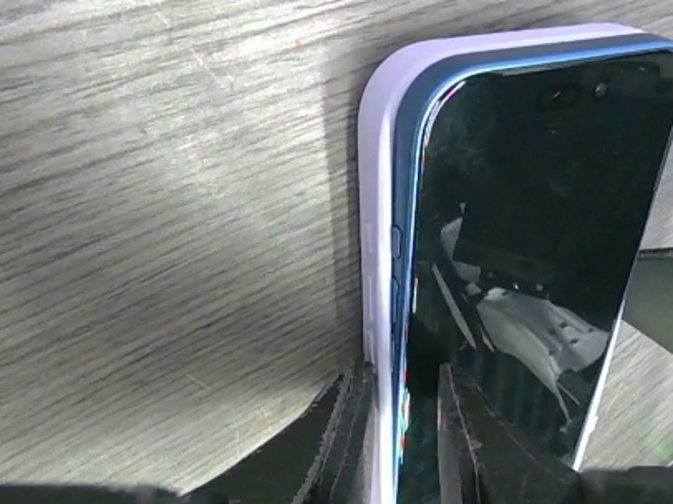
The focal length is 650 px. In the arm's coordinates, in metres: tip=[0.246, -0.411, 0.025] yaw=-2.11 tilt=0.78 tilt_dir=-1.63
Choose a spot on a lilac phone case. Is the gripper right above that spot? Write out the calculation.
Lilac phone case: pixel (378, 194)
Going straight down, the gripper lands at: (403, 376)
Offset right in the picture ≈ -0.008 m
Offset up in the picture ≈ 0.048 m
Picture right, in the arm's axes = (cos(yaw), sin(yaw)) = (cos(-2.11), sin(-2.11)) = (-0.513, -0.858)
Picture up, in the arm's axes = (-sin(yaw), cos(yaw)) = (0.858, -0.513)
Move = offset right * picture right + offset up * picture up = -0.008 * (-0.513, -0.858) + 0.048 * (0.858, -0.513) = (0.045, -0.018) m
New position = tip + move = (0.246, -0.411) + (0.045, -0.018) = (0.291, -0.429) m
Distance to move = sqrt(0.045^2 + (-0.018)^2) = 0.048 m
Lined up (within 0.02 m)? 0.048 >= 0.02, so no
